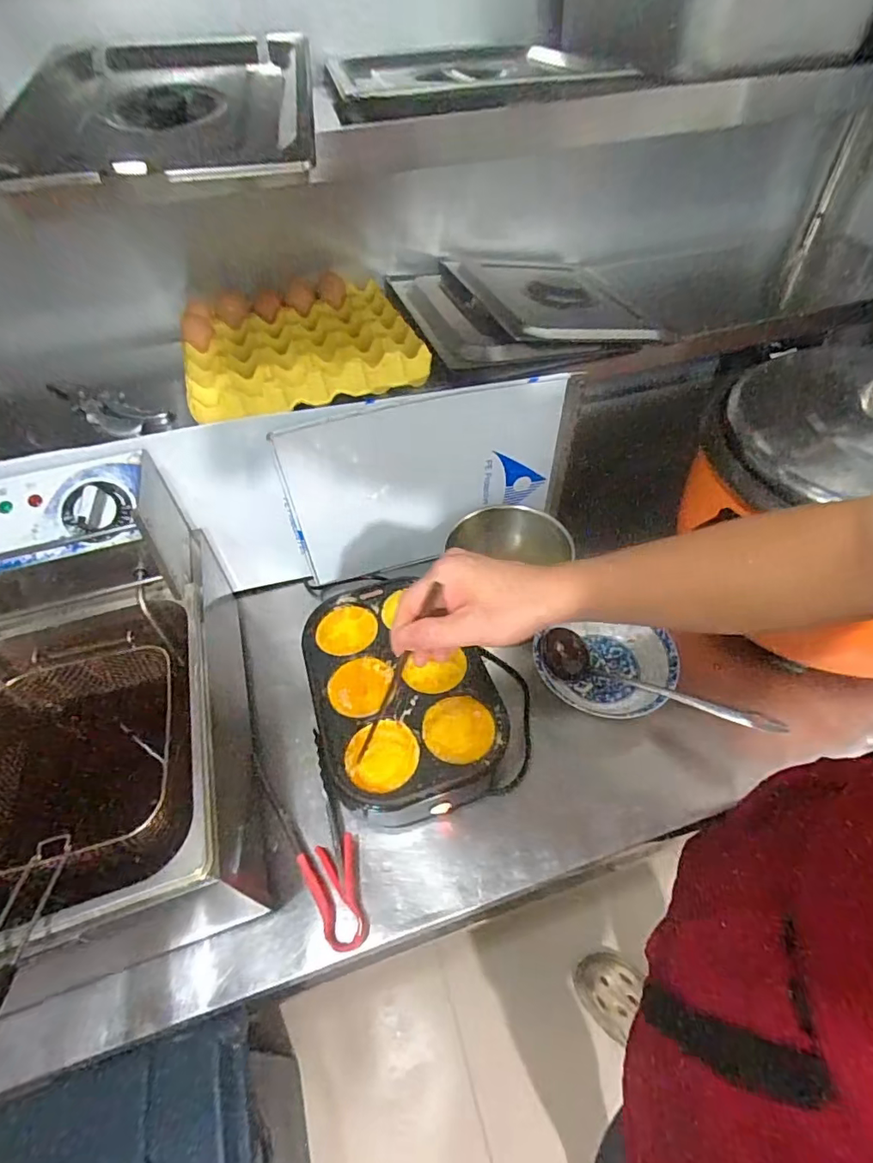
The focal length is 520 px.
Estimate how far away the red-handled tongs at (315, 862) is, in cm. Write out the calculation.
Endpoints: (254, 739), (345, 953)
True span ≈ 25.7 cm
Apparent span = √((345 - 254)² + (953 - 739)²) = 233 px
Depth = focal length · true span / apparent span = 520 · 25.7 / 233 = 57.4 cm
